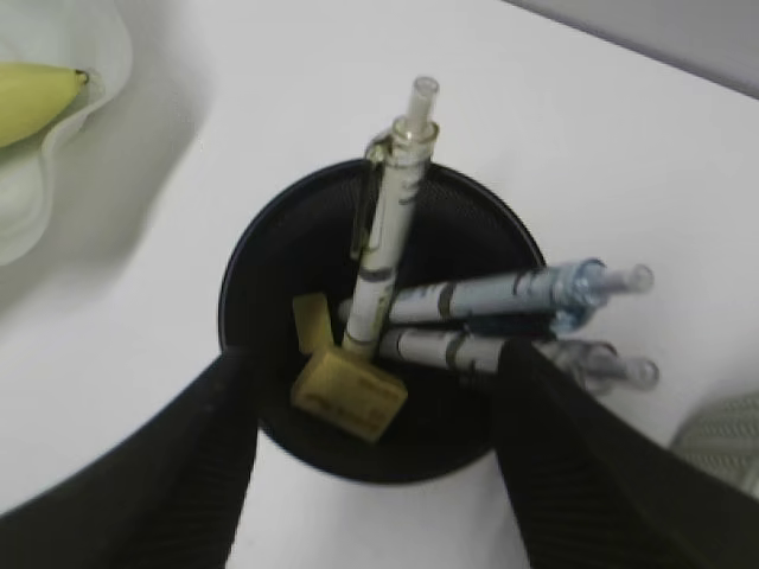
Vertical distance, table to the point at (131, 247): 0.0 centimetres
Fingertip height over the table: 11.7 centimetres
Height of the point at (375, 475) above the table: 9.0 centimetres
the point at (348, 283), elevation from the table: 1.5 centimetres
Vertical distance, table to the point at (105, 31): 2.3 centimetres
